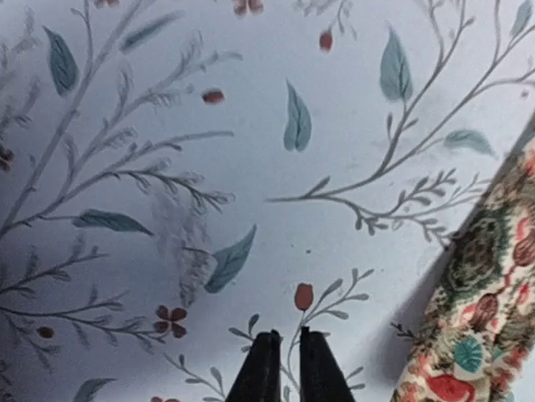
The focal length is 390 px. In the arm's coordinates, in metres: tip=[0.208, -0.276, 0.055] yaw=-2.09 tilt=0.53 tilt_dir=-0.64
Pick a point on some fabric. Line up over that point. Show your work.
Fabric: pixel (509, 269)
Where the gripper would land: (281, 297)
Error right in the image ≈ 0.094 m
Error up in the image ≈ 0.007 m
Image right, in the arm's axes = (cos(yaw), sin(yaw)) = (cos(-2.09), sin(-2.09)) = (-0.496, -0.868)
Image up, in the arm's axes = (-sin(yaw), cos(yaw)) = (0.868, -0.496)
Move = error right · image right + error up · image up = 0.094 · (-0.496, -0.868) + 0.007 · (0.868, -0.496) = (-0.041, -0.085) m
Target = tip + move = (0.208, -0.276) + (-0.041, -0.085) = (0.167, -0.361) m
Length of the move = √((-0.041)² + (-0.085)²) = 0.094 m
Lined up already (within 0.02 m)? 0.094 ≥ 0.02, so no
